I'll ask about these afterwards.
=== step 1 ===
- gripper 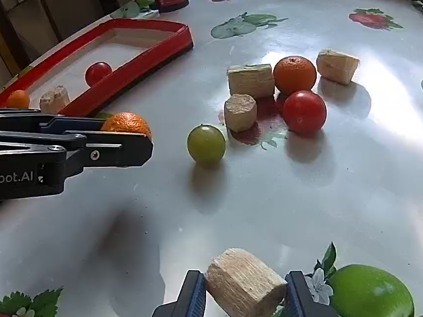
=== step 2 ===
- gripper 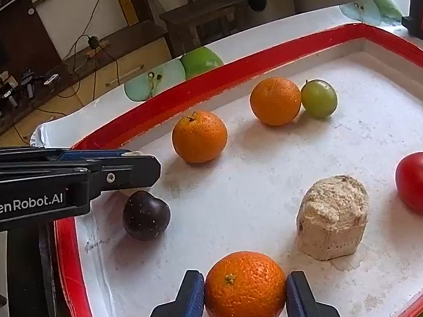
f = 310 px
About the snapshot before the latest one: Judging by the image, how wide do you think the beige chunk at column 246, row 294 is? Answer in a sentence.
The true width of the beige chunk at column 246, row 294 is 3.2 cm.
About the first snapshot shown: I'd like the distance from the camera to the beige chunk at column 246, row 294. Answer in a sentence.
The depth at the beige chunk at column 246, row 294 is 10.9 cm.
